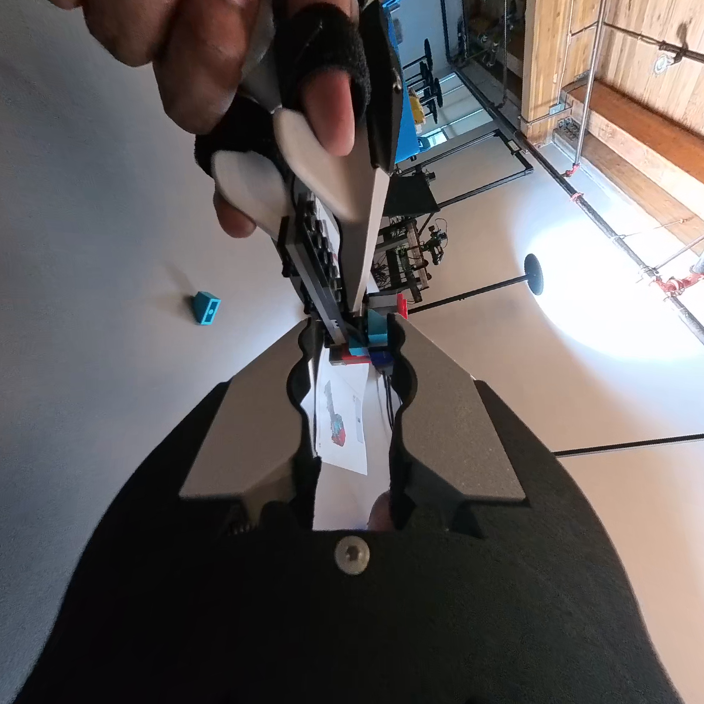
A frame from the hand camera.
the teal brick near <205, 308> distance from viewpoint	16 cm.
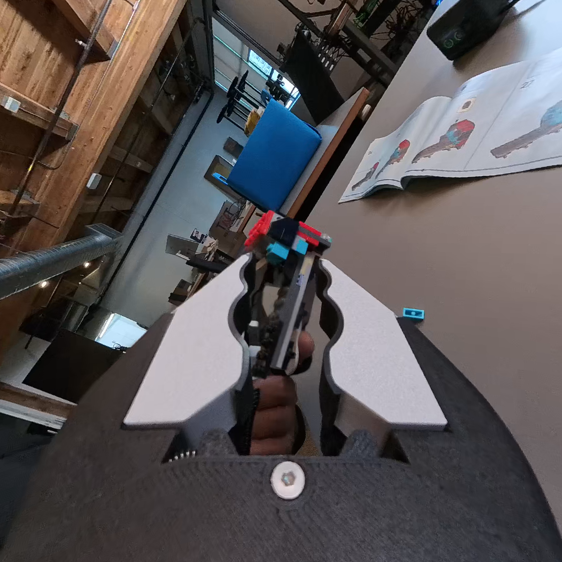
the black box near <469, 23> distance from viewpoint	36 cm.
